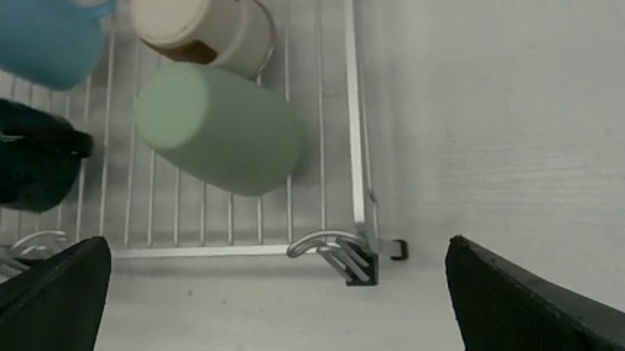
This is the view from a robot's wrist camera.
**Question:** Suppose the picture is drawn on a screen starting at its bottom row. Which shows up first, the cream-lined cup at (189,12) or the green cup at (205,119)?
**Answer:** The green cup.

**Question:** To drag a selection box from the center of the cream-lined cup at (189,12) to the center of the green cup at (205,119) in top-origin pixel coordinates, would the y displacement be negative or positive?
**Answer:** Positive.

